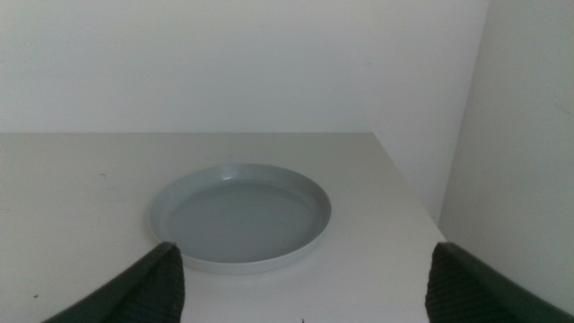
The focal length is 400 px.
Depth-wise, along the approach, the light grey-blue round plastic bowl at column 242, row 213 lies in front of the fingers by 29 cm.
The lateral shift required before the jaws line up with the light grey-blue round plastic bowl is 5 cm left.
